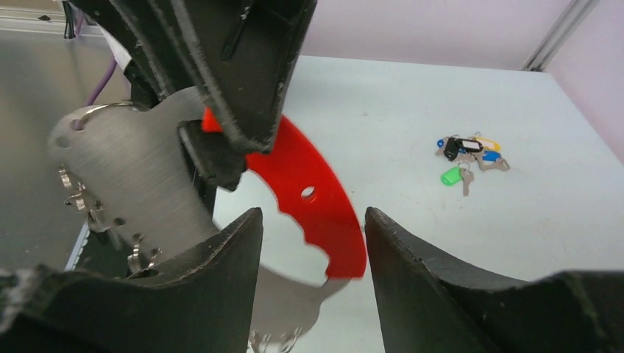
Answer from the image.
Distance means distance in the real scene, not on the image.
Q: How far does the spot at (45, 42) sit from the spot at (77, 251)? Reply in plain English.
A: That's roughly 47.0 cm.
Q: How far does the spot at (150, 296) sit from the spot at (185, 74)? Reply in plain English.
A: That's roughly 9.6 cm.
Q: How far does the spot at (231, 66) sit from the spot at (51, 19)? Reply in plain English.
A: That's roughly 77.5 cm.
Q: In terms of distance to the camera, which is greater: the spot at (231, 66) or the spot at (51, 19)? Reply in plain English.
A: The more distant is the spot at (51, 19).
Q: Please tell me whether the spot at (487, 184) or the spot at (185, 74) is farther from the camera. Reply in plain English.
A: That would be the spot at (487, 184).
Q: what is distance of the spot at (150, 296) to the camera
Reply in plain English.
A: Somewhere near 4.7 cm.
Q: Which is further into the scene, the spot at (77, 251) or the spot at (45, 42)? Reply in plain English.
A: The spot at (45, 42), I'd say.
